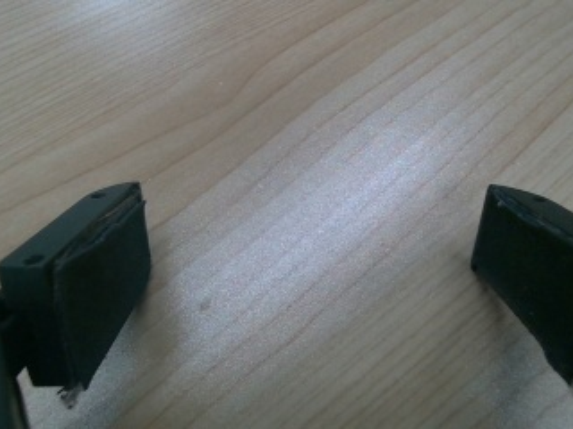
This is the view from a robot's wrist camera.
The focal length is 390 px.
distance from camera to the spot at pixel column 194, row 84 (centimetres): 12.5
farther target (the spot at pixel column 316, row 193, the spot at pixel column 162, row 27): spot at pixel column 162, row 27
distance from camera to the spot at pixel column 260, row 406 (centimetres): 9.0
direct distance the spot at pixel column 120, row 265–the spot at pixel column 316, row 193 (centimetres): 5.6
